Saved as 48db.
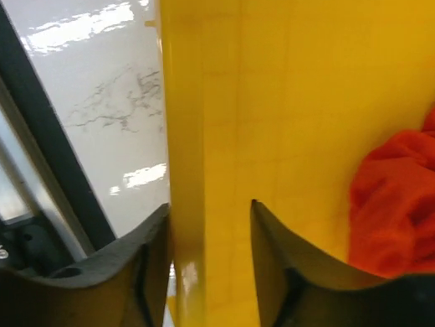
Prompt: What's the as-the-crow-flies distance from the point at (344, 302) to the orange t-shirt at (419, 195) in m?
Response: 0.178 m

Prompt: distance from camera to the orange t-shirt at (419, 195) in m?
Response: 0.190 m

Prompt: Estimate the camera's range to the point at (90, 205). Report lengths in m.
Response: 0.249 m

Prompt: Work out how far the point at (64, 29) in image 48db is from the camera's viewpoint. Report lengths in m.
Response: 0.201 m

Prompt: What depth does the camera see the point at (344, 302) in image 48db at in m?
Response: 0.044 m

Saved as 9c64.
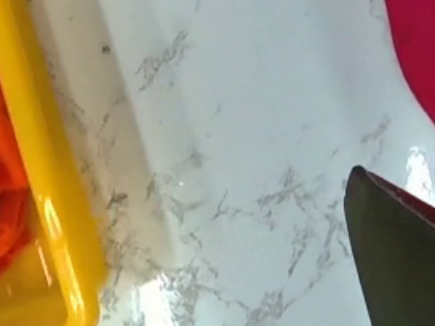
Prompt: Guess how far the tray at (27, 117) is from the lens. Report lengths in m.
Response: 0.281 m

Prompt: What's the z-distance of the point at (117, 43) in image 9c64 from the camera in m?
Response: 0.332 m

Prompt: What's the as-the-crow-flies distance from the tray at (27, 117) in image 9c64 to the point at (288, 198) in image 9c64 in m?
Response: 0.134 m

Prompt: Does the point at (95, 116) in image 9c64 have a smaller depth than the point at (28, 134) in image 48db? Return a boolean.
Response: false

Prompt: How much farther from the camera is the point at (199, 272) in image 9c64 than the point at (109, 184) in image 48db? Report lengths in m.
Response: 0.089 m

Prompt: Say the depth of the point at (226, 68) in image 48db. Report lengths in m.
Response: 0.187 m

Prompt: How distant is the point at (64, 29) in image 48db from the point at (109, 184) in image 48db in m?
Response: 0.108 m

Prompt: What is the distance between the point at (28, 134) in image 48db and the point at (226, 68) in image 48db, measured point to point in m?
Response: 0.143 m

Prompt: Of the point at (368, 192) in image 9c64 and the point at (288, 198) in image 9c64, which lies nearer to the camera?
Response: the point at (368, 192) in image 9c64

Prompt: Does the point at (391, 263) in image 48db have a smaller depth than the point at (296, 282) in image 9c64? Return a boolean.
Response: true

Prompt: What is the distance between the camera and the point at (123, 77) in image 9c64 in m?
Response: 0.333 m

